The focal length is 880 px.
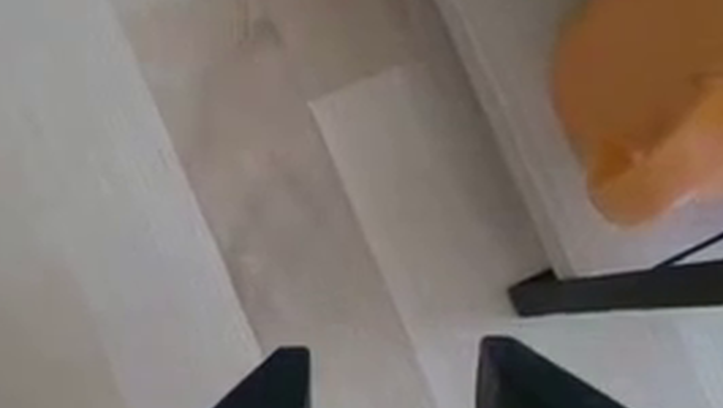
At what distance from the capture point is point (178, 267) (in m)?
0.276

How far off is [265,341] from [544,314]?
0.304 ft

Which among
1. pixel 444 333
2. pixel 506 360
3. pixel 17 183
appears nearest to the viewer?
pixel 506 360

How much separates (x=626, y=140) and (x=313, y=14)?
121mm

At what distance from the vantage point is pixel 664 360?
318 millimetres

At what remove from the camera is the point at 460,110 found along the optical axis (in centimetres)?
31.3

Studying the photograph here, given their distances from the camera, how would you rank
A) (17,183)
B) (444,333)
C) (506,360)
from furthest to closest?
(444,333)
(17,183)
(506,360)

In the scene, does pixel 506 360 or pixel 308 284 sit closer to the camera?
pixel 506 360

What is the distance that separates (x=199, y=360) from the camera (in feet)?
0.895

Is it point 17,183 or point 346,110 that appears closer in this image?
point 17,183

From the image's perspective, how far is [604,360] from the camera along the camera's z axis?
312mm

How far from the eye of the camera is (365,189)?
0.298m

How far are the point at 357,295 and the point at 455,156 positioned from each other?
6.1cm

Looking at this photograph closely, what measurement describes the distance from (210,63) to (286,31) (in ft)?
0.095

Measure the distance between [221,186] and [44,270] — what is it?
6.2cm

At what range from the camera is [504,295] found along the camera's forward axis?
1.002 feet

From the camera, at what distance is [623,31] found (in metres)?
0.227

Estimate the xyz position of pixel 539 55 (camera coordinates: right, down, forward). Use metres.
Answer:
(0.054, -0.045, 0.275)

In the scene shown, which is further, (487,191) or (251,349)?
(487,191)

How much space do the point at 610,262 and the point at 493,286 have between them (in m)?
0.046

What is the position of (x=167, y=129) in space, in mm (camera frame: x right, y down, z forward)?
(-63, -24, 283)

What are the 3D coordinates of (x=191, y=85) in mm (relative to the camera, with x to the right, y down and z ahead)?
(-56, -39, 288)

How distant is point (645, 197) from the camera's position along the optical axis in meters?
0.197
